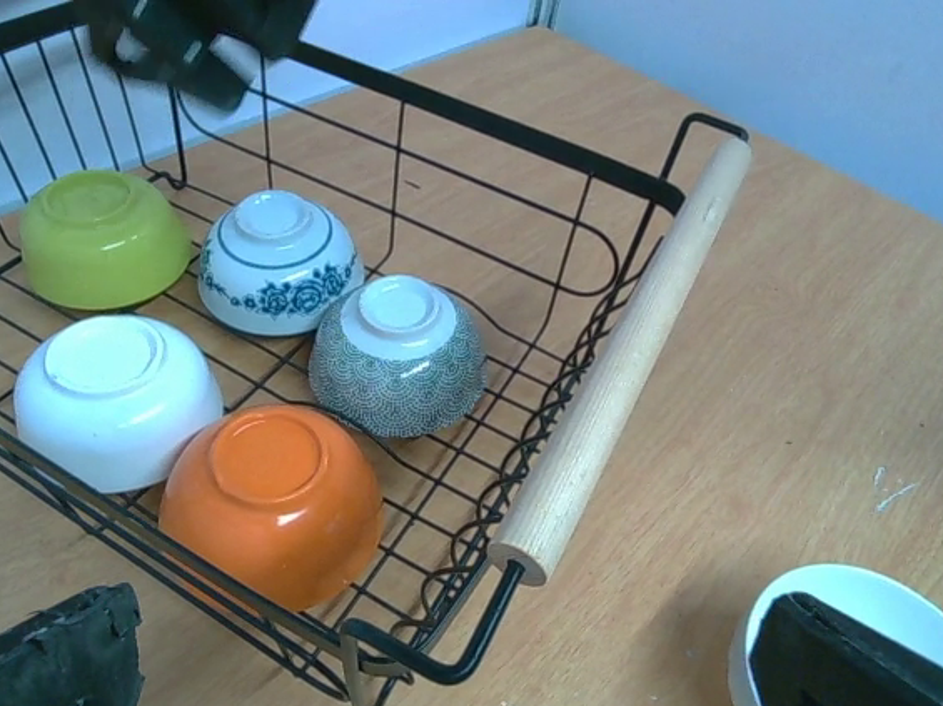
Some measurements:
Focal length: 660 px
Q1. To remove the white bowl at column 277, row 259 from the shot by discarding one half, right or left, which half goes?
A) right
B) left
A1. B)

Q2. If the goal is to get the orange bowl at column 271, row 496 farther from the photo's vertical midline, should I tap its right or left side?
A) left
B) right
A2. B)

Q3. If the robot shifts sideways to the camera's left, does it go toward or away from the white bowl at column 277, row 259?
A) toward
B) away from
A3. A)

